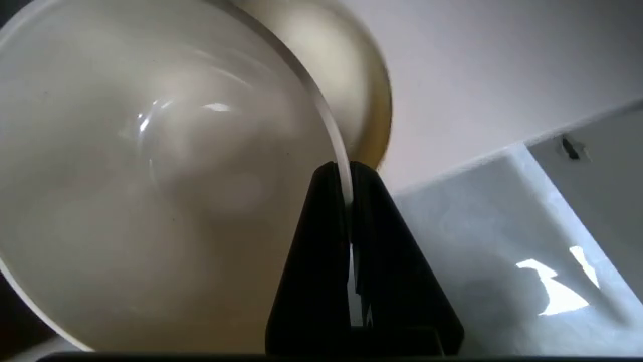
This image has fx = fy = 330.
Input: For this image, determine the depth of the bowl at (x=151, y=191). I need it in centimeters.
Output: Its depth is about 18 centimeters.
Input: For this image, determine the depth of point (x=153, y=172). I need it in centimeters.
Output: Its depth is about 18 centimeters.
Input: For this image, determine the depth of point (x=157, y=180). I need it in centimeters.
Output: Its depth is about 18 centimeters.
